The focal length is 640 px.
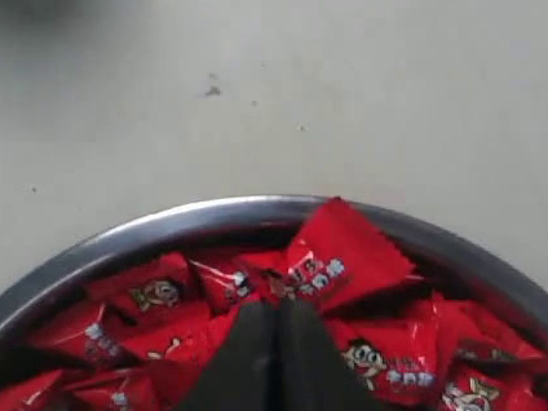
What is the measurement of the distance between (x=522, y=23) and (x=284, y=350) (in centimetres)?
16.3

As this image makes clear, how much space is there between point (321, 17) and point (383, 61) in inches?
1.00

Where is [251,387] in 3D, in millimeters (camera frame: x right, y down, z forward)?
(-3, 24, 86)

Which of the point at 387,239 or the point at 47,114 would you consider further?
the point at 47,114

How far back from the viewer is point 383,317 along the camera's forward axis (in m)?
0.189

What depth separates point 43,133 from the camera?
0.211m

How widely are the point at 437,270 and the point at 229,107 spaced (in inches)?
3.36

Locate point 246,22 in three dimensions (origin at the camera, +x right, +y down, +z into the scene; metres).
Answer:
(-0.009, -0.061, 0.211)

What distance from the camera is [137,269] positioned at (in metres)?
0.180

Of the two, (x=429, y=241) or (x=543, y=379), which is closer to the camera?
(x=429, y=241)

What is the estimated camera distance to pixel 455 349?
18.4 centimetres

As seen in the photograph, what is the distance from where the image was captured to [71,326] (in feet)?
0.619

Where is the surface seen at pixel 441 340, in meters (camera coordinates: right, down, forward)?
(0.047, 0.038, 0.182)

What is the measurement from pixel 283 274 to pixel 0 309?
7.7 centimetres

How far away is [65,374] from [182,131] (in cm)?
8.3

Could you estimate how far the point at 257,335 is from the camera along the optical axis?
3.96 inches

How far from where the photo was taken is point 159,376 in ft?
0.607

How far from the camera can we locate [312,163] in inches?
8.36

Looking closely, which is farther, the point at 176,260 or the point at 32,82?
the point at 32,82

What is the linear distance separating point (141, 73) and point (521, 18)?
128mm

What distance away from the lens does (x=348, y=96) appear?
21.2cm
